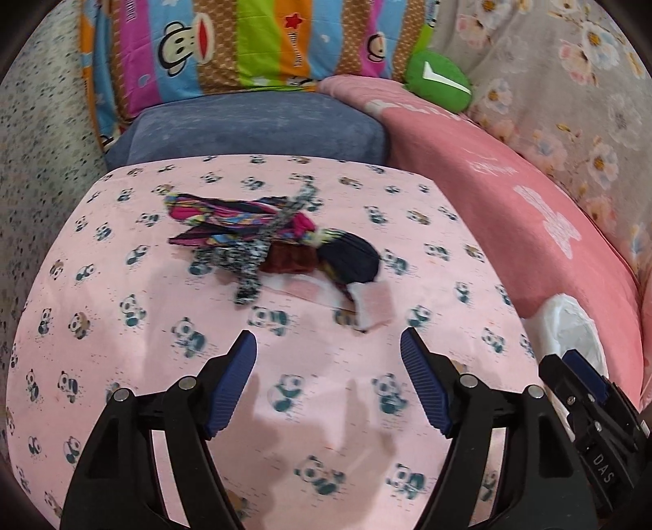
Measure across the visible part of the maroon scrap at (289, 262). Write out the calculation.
Actual size ≈ 2.8 cm
Edge pixels: (288, 273), (293, 244)
Apparent size = √((293 − 288)² + (273 − 244)²) = 29 px
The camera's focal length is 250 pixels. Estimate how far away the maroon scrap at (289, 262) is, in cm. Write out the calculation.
Depth = focal length × actual size ÷ apparent size = 250 × 2.8 ÷ 29 = 24.1 cm
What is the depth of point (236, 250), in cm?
20.1
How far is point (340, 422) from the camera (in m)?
0.167
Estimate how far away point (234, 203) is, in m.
0.209
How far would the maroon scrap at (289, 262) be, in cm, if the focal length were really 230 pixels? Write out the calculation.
Depth = focal length × actual size ÷ apparent size = 230 × 2.8 ÷ 29 = 22.2 cm
